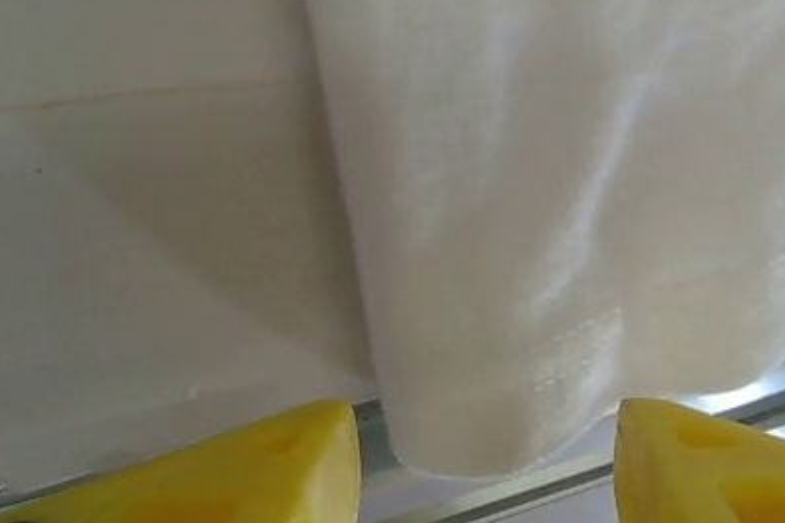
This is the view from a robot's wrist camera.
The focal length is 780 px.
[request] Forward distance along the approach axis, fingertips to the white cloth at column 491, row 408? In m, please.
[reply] Around 0.021 metres forward.
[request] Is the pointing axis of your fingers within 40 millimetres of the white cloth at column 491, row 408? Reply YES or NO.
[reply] YES
